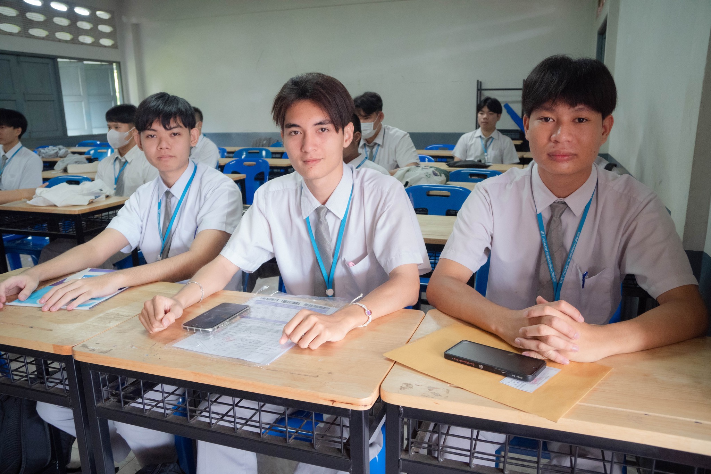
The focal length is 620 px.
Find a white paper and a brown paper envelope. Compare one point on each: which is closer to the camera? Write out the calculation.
White paper: pixel (254, 330), depth: about 114.2 cm
Brown paper envelope: pixel (489, 381), depth: about 93.7 cm
Comparison: 93.7 < 114.2
Answer: brown paper envelope
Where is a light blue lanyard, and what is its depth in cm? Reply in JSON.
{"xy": [569, 254], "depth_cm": 133.0}
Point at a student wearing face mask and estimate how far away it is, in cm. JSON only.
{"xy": [124, 154], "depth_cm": 314.8}
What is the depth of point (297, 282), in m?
1.565
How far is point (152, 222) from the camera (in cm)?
189.5
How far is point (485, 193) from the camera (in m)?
1.407
